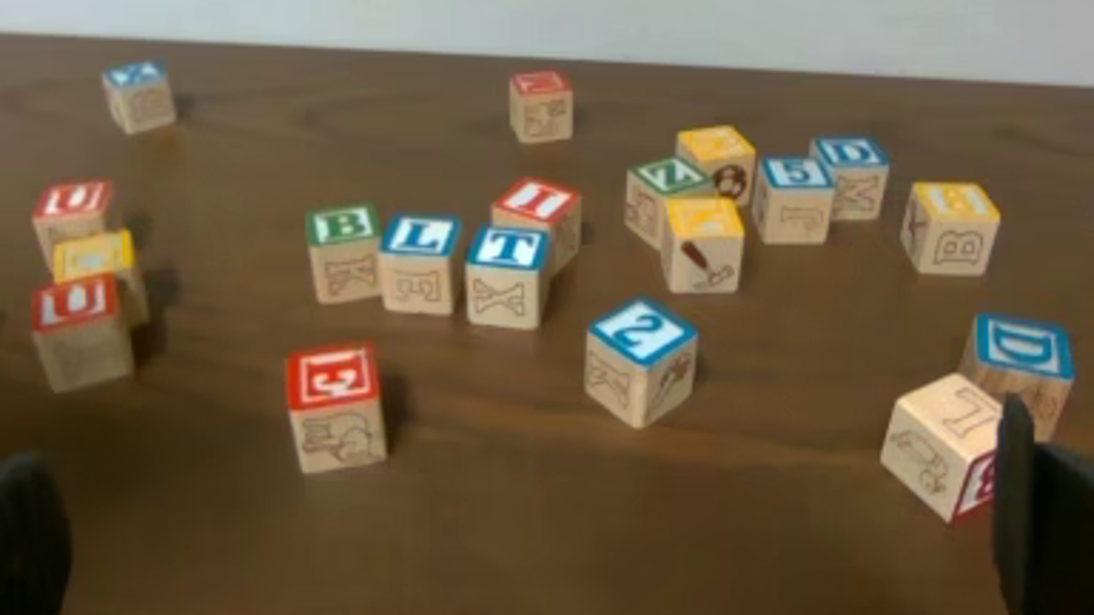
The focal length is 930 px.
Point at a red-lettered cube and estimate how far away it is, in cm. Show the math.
Position in the image: (81, 328)
Endpoints: (69, 281), (90, 382)
Size in the image = √((90 - 69)² + (382 - 281)²) = 103 px
True size ≈ 3.9 cm
Distance = focal length · true size / size in the image = 930 · 3.9 / 103 = 35.2 cm
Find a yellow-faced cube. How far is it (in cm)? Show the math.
Position in the image: (947, 229)
Endpoints: (950, 183), (950, 274)
Size in the image = 274 - 183 = 91 px
True size ≈ 4.1 cm
Distance = focal length · true size / size in the image = 930 · 4.1 / 91 = 41.9 cm
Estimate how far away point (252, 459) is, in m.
0.322
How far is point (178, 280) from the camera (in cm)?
41.4
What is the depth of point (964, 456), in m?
0.282
